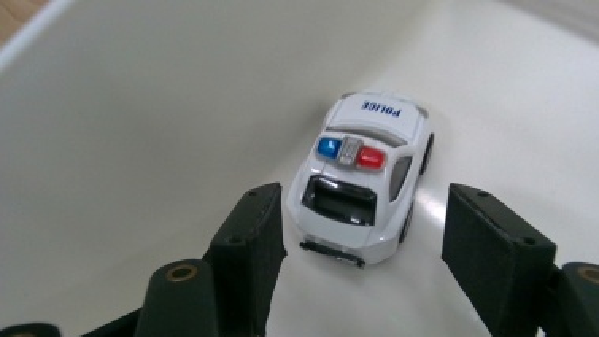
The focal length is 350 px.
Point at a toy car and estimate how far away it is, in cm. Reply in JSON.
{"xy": [350, 196], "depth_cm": 12.0}
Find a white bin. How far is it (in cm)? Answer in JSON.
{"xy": [167, 96], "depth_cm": 9.1}
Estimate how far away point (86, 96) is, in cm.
7.8
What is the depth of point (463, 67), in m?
0.147
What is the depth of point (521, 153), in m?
0.133
